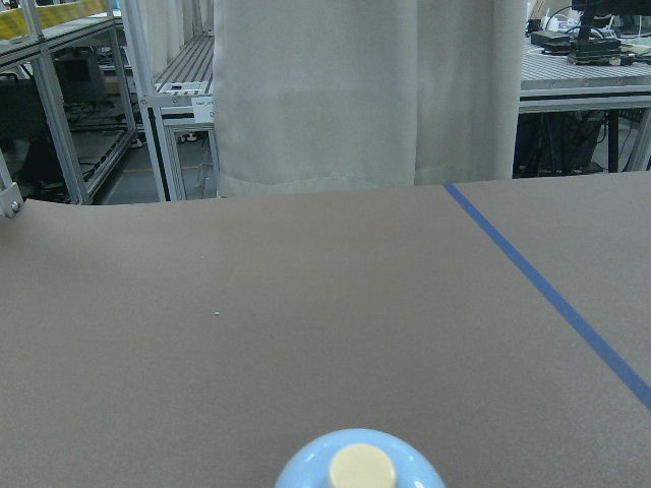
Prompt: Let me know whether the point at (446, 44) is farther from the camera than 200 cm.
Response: No

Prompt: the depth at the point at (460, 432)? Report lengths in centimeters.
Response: About 20.6 cm

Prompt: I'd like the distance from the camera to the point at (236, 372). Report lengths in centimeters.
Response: About 24.0 cm

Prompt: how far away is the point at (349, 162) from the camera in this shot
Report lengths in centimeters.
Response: About 102.0 cm

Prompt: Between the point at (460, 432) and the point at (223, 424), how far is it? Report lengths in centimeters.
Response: About 10.5 cm

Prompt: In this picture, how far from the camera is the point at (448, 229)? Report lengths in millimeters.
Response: About 369 mm

